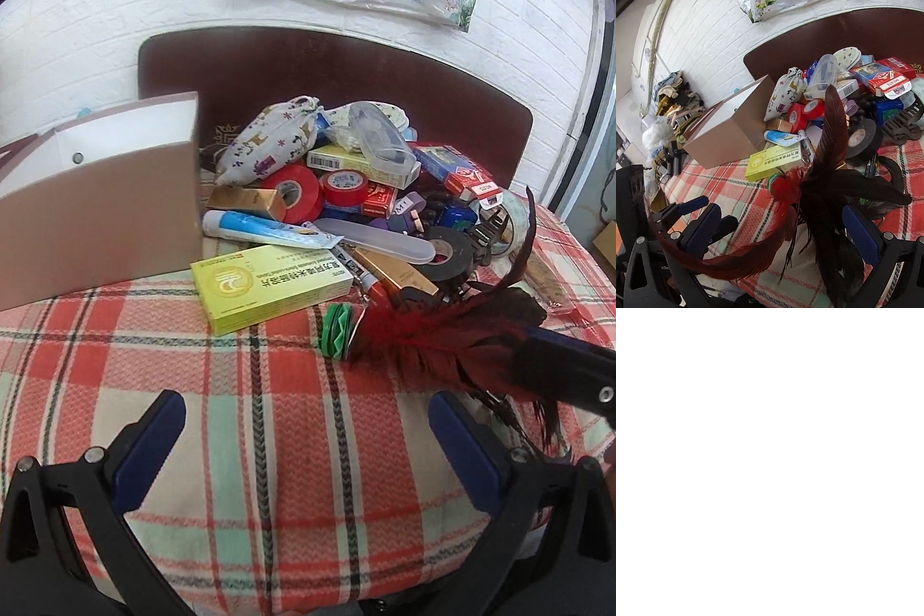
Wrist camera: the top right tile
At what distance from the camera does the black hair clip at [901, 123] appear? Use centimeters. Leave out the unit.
15
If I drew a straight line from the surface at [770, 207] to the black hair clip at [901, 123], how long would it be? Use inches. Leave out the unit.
10
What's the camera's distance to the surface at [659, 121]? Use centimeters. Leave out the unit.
107
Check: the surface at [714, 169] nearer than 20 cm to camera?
no
